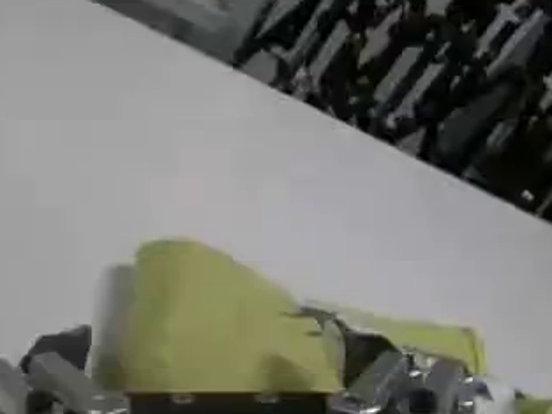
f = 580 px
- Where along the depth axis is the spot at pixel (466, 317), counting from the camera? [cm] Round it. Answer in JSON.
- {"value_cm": 46}
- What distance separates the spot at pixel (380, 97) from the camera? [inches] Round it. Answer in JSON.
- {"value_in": 55}
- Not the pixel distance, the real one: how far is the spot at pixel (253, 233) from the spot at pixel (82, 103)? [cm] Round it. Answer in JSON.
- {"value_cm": 14}
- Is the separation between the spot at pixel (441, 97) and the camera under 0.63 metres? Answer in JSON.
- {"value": false}
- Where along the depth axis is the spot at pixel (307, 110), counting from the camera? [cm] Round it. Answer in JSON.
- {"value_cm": 65}
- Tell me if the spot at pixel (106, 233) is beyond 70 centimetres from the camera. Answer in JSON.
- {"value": false}
